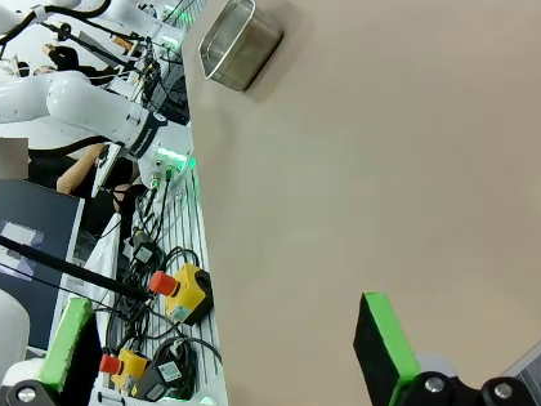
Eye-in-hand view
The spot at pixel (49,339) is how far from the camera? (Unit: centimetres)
103.5 centimetres
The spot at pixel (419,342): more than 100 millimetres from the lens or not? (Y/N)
Y
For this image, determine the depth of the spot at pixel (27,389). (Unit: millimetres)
90 millimetres
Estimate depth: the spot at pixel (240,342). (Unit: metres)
0.402 metres
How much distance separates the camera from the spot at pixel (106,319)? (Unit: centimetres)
115.0 centimetres
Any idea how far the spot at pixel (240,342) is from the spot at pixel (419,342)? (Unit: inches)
7.6 inches
